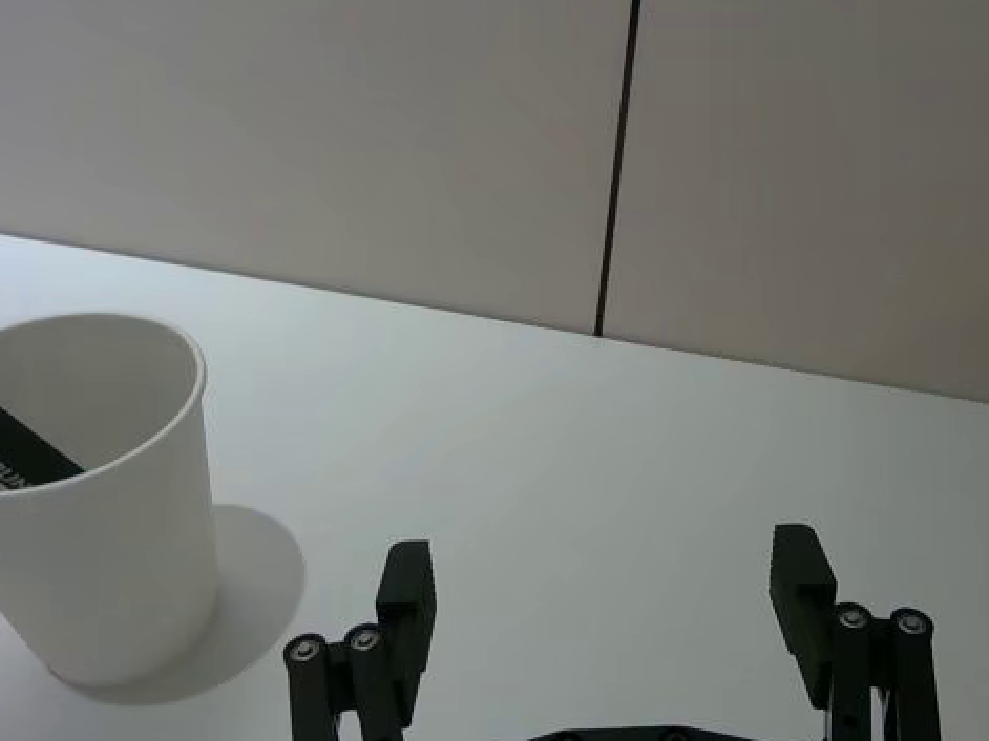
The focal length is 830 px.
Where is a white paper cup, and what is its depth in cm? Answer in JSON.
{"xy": [95, 561], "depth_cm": 25.1}
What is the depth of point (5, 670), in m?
0.30
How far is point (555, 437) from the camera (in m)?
0.42
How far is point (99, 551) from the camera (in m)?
0.25
